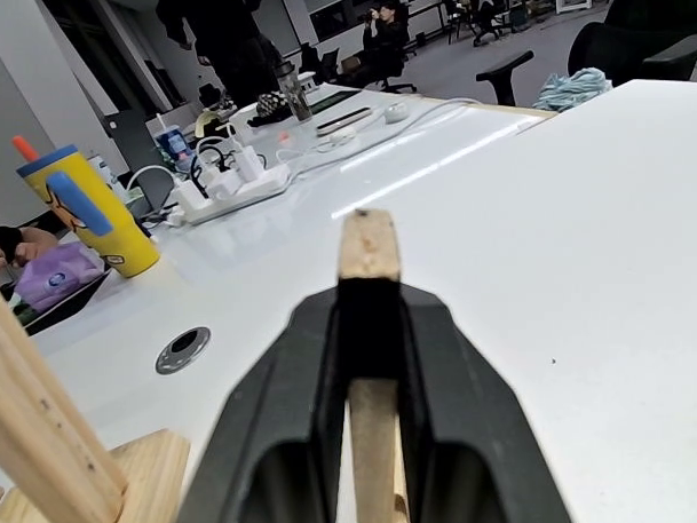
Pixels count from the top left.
Input: Is the separation between the spot at pixel column 187, row 264 and the camera under 1000 mm? Reply YES or NO.
Output: YES.
Input: Is the separation between the spot at pixel column 314, row 160 and the camera under 1000 mm? Reply YES or NO.
Output: YES.
Input: Is the separation between the spot at pixel column 614, row 493 and the camera under 300 mm? Reply YES or NO.
Output: YES.
